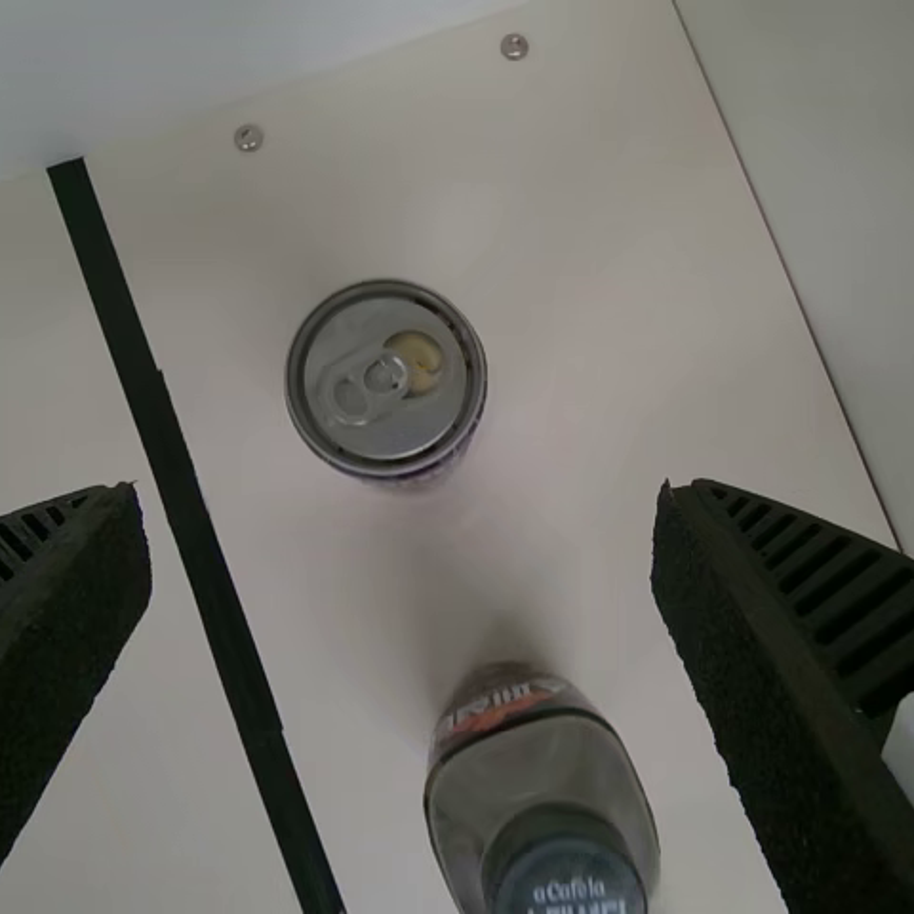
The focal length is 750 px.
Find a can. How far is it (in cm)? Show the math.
Location: (387, 362)
Opposite edges: (386, 280), (386, 482)
Size in the image = 482 - 280 = 202 px
Actual size: about 5.5 cm
Depth = focal length * actual size / size in the image = 750 * 5.5 / 202 = 20.4 cm
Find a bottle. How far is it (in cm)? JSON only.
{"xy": [536, 804], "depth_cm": 19.7}
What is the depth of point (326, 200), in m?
0.36
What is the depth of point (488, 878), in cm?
19.0
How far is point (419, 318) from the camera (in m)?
0.20
